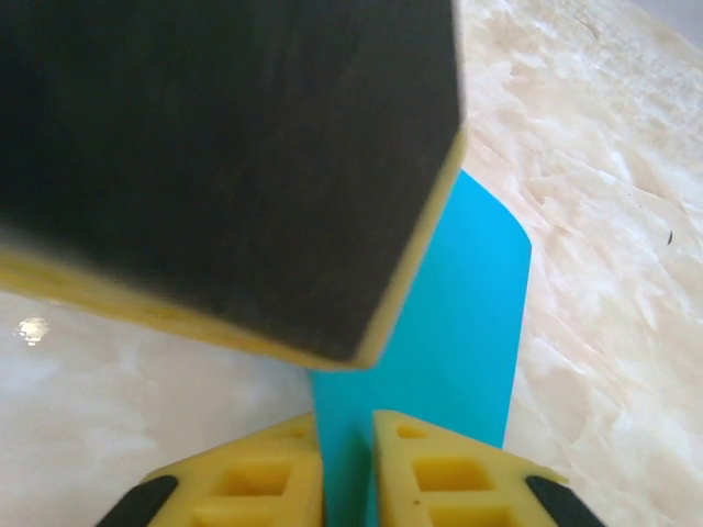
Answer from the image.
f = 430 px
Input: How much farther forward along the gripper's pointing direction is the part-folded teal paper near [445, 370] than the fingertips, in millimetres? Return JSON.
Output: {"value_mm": 35}
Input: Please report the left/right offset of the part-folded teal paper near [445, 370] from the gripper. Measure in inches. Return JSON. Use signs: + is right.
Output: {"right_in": 1.1}
